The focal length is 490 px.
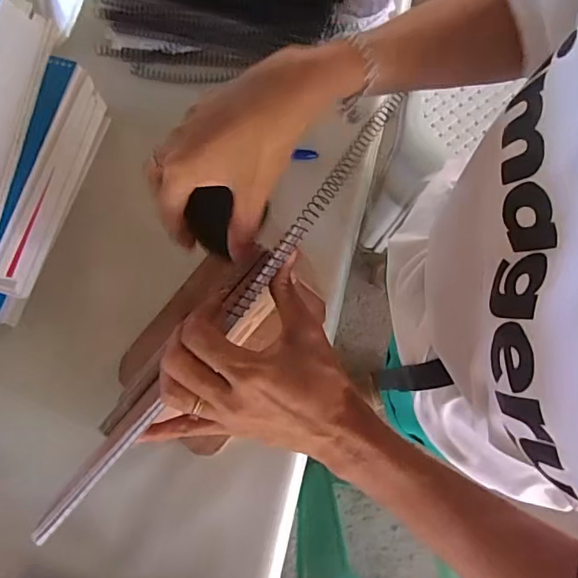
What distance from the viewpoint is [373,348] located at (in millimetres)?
1287

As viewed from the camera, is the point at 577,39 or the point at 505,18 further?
the point at 505,18

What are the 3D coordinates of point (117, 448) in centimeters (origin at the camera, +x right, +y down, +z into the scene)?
(-10.2, 9.6, 32.6)

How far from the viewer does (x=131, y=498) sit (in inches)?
20.14

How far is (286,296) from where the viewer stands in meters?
0.332

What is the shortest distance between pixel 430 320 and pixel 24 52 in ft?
1.297

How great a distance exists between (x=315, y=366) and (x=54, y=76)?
0.355 metres

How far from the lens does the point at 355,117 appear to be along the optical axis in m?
0.334

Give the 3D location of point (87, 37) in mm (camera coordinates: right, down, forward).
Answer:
(-231, -298, 572)

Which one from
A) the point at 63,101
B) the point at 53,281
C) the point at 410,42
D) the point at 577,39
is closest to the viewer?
the point at 577,39

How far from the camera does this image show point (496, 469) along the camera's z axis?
41.7 cm

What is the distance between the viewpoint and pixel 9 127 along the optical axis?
0.413m

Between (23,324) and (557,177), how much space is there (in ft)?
1.718

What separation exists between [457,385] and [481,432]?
5.4 centimetres

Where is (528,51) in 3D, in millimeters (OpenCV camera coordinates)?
(178, -175, 327)

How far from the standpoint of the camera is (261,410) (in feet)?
1.001

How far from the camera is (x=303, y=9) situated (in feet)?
1.786

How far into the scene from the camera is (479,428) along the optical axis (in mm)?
405

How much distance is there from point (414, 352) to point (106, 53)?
483 mm

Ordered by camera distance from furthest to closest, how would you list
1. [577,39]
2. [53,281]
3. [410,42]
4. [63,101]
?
[53,281], [63,101], [410,42], [577,39]

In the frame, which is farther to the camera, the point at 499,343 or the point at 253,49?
the point at 253,49

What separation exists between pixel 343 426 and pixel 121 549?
307mm

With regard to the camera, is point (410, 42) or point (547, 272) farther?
point (410, 42)
